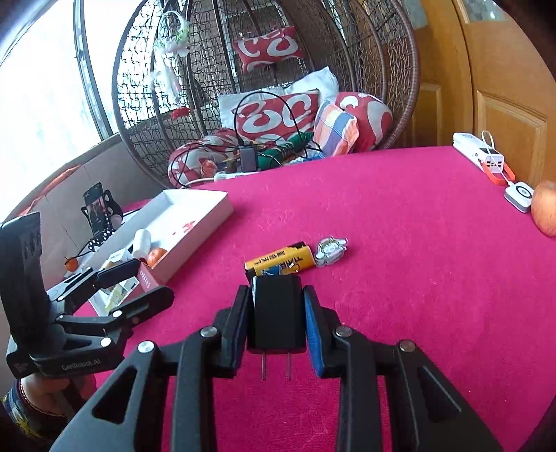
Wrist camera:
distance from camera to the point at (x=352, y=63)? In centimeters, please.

Approximately 62.3 cm.

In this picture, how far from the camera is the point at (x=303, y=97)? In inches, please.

Roughly 29.8 in from the viewpoint.

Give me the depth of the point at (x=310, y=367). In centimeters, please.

The camera is 15.7 cm from the point at (x=310, y=367).

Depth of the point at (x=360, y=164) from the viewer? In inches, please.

15.7 in.

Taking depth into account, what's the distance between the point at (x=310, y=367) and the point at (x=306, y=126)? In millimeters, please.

About 818 mm.

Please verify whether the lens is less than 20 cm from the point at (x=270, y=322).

yes

